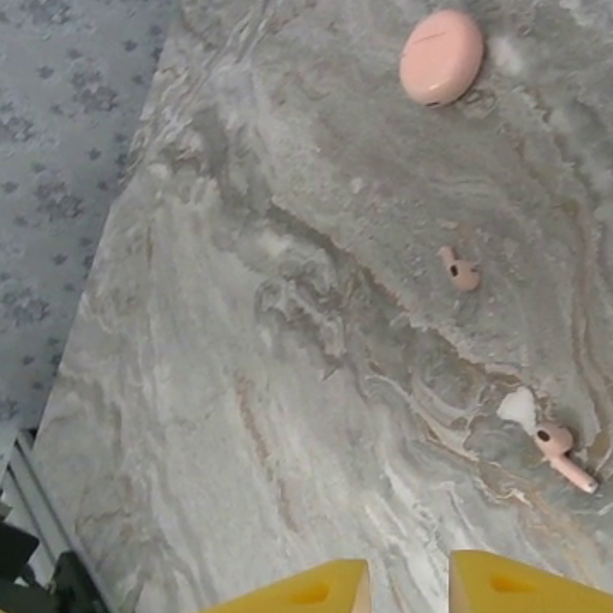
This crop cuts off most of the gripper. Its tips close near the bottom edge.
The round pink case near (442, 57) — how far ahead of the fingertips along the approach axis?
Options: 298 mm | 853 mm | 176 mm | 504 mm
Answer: 298 mm
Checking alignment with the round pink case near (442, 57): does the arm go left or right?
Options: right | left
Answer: right
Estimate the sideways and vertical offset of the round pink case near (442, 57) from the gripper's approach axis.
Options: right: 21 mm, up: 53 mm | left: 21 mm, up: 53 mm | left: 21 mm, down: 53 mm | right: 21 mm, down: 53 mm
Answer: right: 21 mm, up: 53 mm
